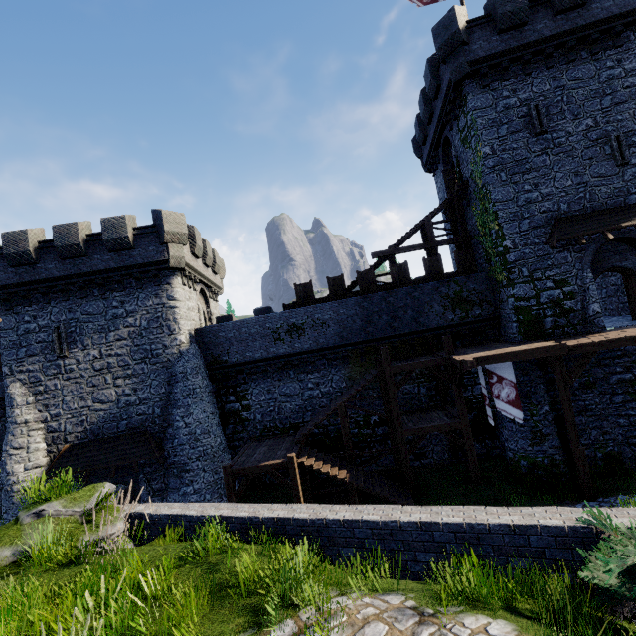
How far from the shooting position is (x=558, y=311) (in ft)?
50.6

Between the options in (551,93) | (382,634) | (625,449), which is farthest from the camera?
(551,93)

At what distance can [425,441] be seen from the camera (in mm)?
18438

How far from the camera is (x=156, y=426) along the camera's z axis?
57.6ft

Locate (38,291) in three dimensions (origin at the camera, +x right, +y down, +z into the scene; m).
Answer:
(-15.55, -1.46, 17.67)

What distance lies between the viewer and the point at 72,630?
12.1 feet

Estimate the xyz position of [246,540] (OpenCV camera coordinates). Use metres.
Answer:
(-1.59, 4.97, 7.12)

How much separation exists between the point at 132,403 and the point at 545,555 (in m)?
18.7

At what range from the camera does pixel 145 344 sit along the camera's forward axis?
17.9 metres

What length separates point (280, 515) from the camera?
6883 millimetres

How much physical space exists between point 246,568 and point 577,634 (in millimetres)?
4270

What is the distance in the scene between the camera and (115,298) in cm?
1794

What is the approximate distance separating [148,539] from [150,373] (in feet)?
36.6

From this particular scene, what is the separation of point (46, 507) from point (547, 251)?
20.9 m

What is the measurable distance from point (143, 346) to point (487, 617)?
1843 centimetres

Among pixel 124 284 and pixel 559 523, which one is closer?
pixel 559 523

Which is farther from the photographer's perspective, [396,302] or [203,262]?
[203,262]

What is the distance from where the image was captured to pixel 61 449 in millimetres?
17141

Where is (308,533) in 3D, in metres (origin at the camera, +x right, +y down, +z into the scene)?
(-0.20, 4.46, 6.59)

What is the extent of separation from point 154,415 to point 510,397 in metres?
17.8

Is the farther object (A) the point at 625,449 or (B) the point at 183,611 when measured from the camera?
(A) the point at 625,449

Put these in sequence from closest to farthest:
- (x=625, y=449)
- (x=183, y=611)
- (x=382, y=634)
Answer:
1. (x=382, y=634)
2. (x=183, y=611)
3. (x=625, y=449)

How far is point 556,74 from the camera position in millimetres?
15758
